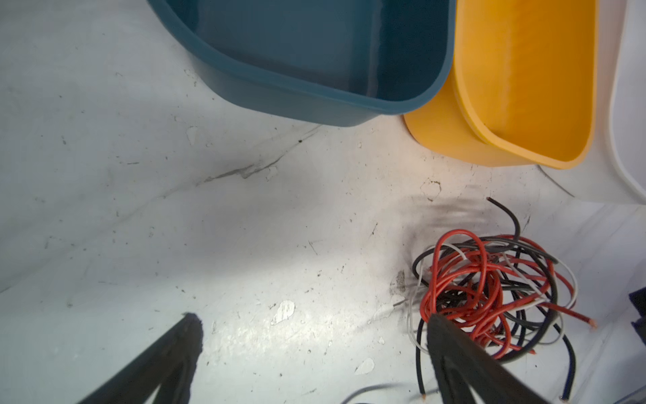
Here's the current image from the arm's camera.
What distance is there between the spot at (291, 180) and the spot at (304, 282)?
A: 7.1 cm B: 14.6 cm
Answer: A: 7.1 cm
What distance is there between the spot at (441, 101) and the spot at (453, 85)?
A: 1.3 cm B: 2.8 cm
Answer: A: 1.3 cm
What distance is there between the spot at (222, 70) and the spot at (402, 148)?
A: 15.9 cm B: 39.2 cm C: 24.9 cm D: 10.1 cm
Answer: A: 15.9 cm
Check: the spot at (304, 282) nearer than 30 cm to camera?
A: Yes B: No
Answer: A: Yes
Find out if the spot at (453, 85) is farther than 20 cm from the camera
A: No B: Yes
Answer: A: No
